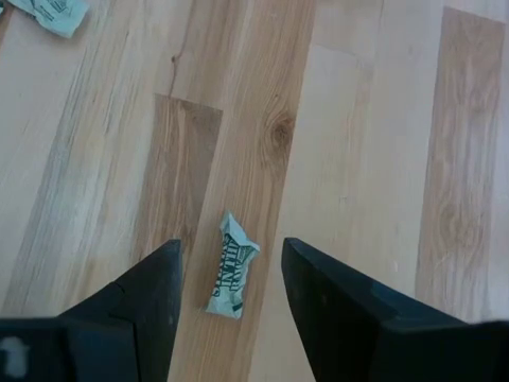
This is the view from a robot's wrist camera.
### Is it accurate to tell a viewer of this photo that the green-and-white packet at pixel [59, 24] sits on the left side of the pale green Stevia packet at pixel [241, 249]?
Yes

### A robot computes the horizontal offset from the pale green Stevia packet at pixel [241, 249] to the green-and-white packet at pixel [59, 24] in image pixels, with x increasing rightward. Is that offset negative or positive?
Negative

